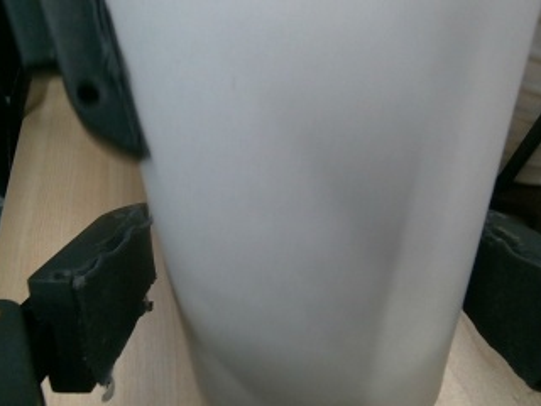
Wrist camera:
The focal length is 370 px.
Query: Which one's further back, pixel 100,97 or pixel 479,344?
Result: pixel 479,344
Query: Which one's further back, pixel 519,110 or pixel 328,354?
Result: pixel 519,110
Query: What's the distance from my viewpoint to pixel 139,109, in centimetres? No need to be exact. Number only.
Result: 6
